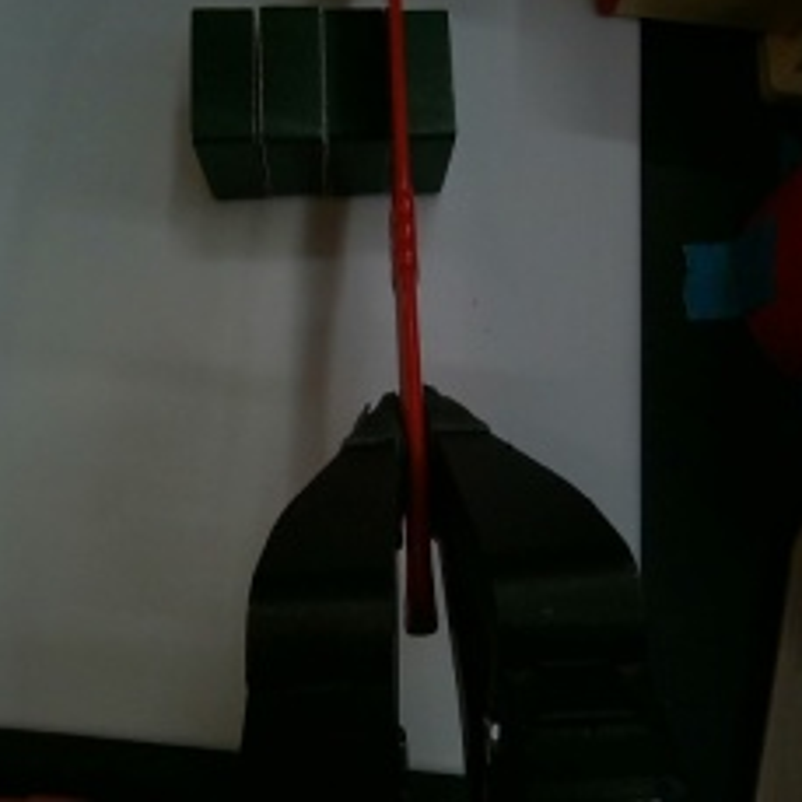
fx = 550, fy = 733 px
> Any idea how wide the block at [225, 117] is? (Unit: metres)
about 0.020 metres
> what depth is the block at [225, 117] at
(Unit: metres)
about 0.183 metres
